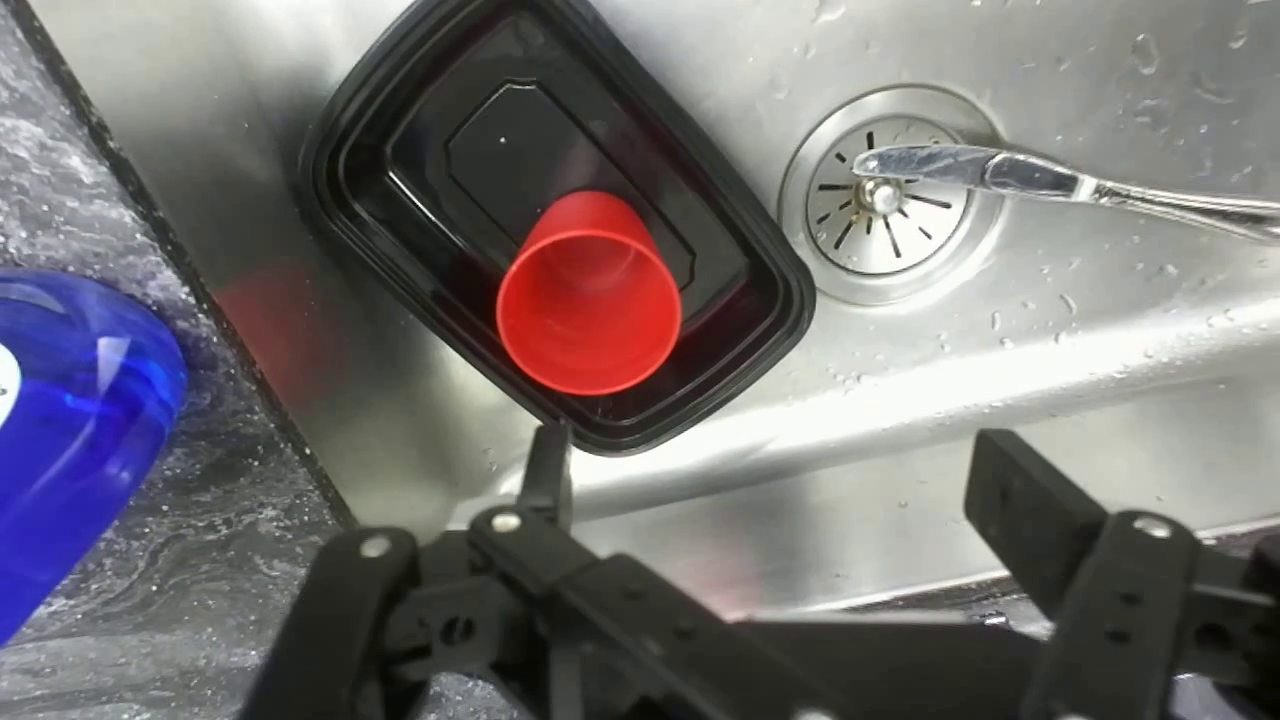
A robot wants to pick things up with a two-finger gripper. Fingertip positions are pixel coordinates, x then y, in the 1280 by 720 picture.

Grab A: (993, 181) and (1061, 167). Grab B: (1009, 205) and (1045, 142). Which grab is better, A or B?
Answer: B

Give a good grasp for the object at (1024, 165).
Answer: [[1018, 212], [1050, 134]]

